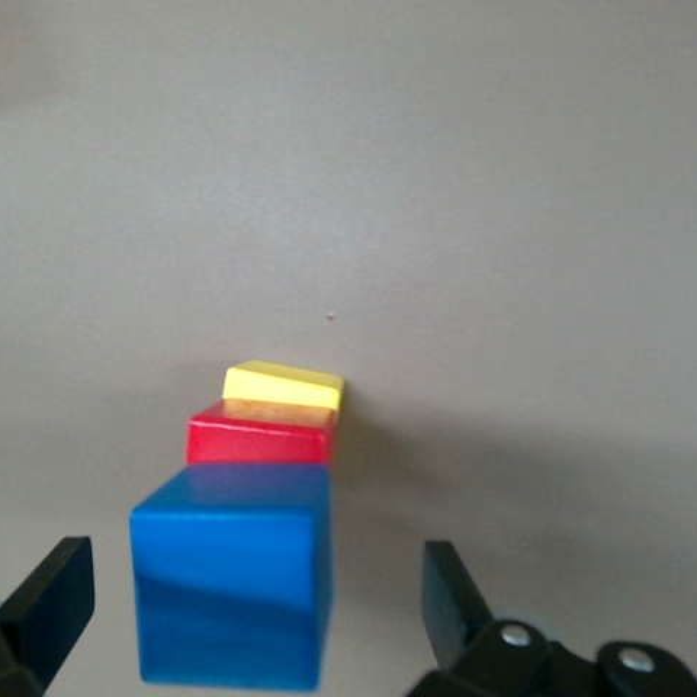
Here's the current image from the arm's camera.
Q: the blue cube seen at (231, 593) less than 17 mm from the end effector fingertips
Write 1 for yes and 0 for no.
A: 0
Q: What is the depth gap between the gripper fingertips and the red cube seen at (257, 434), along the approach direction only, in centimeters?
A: Approximately 3.0 cm.
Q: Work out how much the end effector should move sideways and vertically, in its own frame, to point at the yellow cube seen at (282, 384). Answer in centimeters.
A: Right by 0.3 cm and up by 3.6 cm.
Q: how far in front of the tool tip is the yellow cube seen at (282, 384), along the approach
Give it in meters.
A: Approximately 0.085 m.
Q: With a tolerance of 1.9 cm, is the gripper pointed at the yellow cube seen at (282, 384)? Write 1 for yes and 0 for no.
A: 0
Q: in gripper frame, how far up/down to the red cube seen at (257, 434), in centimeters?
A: Up by 2.8 cm.
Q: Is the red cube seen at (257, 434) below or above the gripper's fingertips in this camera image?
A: Above.
